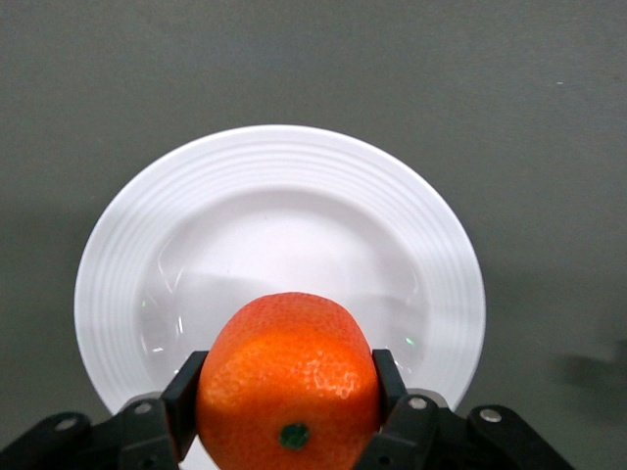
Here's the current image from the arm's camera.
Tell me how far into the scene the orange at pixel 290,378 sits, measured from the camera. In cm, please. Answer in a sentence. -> I'd say 12.1 cm.
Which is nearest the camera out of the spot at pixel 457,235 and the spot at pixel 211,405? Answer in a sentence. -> The spot at pixel 211,405 is the nearer one.
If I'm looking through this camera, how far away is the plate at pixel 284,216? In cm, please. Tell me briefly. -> Roughly 20.9 cm.
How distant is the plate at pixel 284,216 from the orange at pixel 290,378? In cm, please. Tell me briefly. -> Best guess: 10.5 cm.
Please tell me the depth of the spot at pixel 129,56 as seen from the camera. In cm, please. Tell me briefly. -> Close to 19.8 cm.
